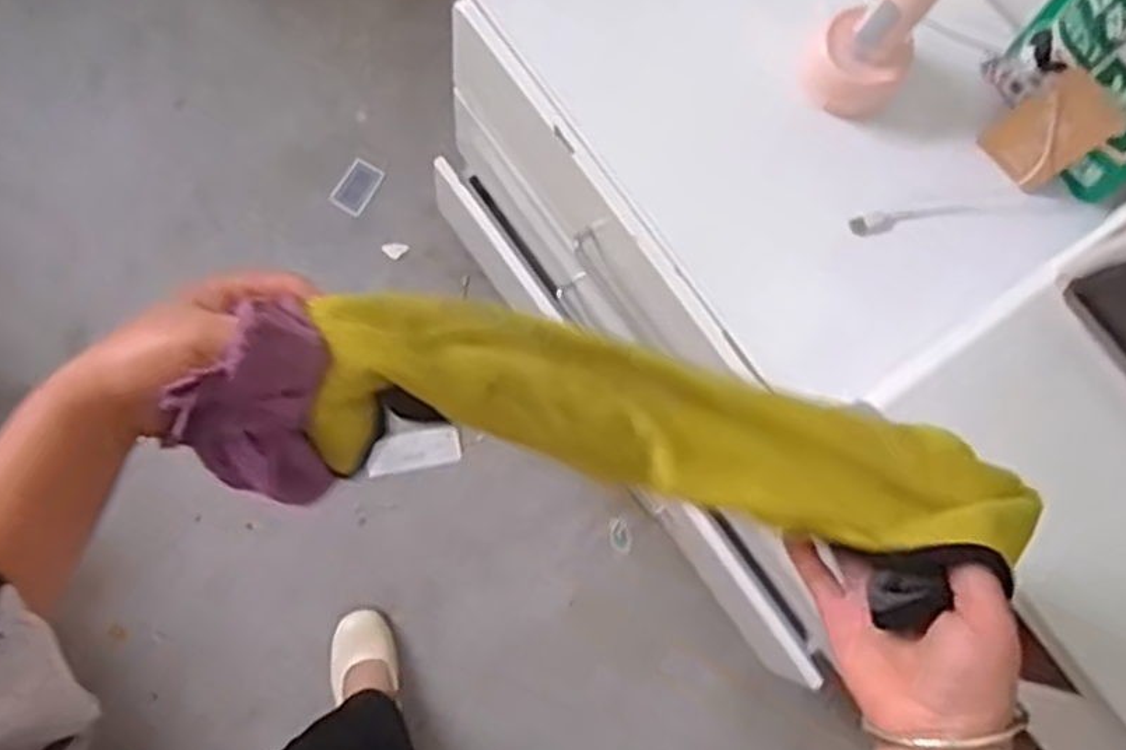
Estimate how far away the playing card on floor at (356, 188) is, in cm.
143.7
